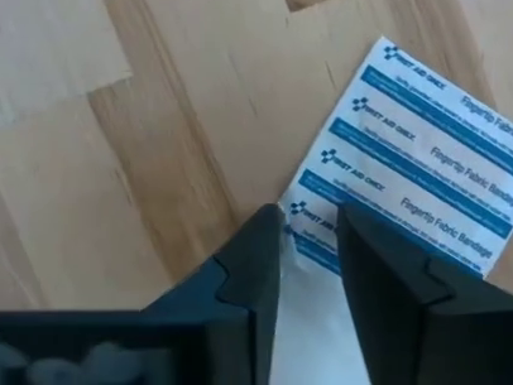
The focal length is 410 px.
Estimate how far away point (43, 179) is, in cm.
10.3
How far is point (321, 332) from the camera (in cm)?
11.0
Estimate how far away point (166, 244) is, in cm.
10.6
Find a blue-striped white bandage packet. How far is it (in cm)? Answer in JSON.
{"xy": [432, 171], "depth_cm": 10.9}
